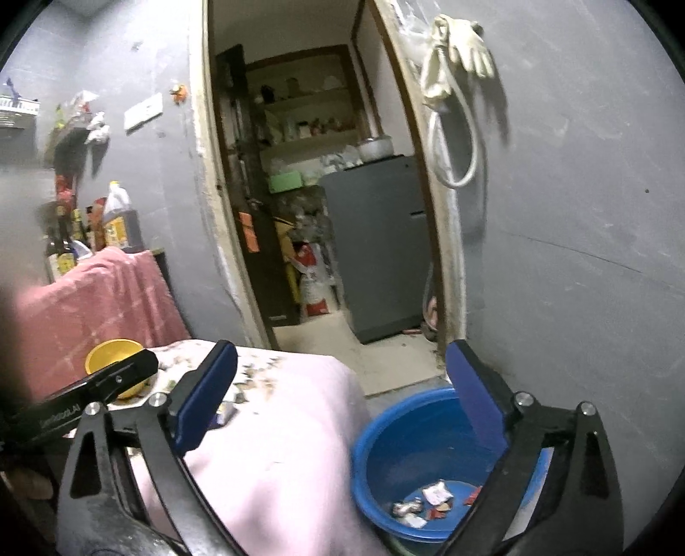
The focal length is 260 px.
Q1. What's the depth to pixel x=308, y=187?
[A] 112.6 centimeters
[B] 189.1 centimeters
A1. B

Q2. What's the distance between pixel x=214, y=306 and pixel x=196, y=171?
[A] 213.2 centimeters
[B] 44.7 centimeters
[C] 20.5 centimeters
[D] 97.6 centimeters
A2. B

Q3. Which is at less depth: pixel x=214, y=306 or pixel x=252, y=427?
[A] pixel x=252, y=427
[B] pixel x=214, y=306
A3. A

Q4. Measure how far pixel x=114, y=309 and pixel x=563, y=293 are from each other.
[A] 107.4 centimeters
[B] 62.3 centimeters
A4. A

